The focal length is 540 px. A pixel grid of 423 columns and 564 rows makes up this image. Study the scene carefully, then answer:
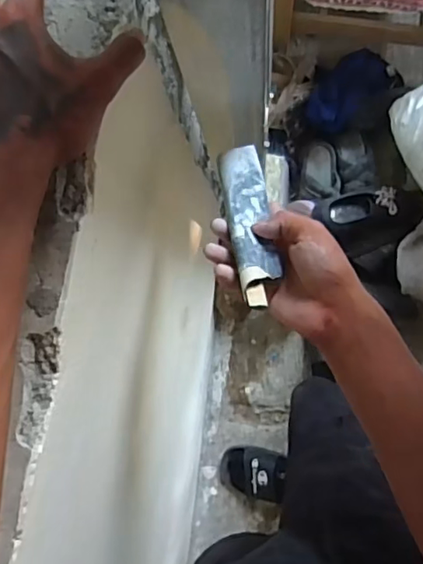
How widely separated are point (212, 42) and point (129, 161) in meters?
0.111

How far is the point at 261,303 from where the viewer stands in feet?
1.470

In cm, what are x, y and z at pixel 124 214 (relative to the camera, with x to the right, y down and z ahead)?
(-7.0, -5.5, 43.8)

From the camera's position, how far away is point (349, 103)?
127.5cm

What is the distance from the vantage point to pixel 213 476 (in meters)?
1.373

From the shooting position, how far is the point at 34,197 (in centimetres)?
29.5

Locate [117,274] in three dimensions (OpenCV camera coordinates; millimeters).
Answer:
(-74, -7, 441)

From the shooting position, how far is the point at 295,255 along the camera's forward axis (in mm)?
453

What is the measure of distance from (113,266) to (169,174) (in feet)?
0.576

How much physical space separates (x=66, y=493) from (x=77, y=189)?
21.5 centimetres

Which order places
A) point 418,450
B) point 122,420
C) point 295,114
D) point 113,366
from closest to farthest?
point 418,450, point 113,366, point 122,420, point 295,114

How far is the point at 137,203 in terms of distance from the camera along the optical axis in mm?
471

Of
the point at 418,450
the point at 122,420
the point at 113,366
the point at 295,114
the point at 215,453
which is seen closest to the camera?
the point at 418,450

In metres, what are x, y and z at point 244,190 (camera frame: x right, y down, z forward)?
(0.031, -0.085, 0.496)

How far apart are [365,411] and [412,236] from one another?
0.914 metres

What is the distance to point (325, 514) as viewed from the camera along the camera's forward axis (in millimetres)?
623

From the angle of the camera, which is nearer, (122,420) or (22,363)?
(22,363)

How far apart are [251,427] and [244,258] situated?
99.4 cm

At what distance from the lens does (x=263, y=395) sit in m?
1.373

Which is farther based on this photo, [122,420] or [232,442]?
[232,442]

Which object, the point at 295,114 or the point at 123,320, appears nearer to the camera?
the point at 123,320

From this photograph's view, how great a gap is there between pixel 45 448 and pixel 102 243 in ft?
0.440

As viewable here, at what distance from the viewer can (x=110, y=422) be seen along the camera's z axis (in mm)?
508
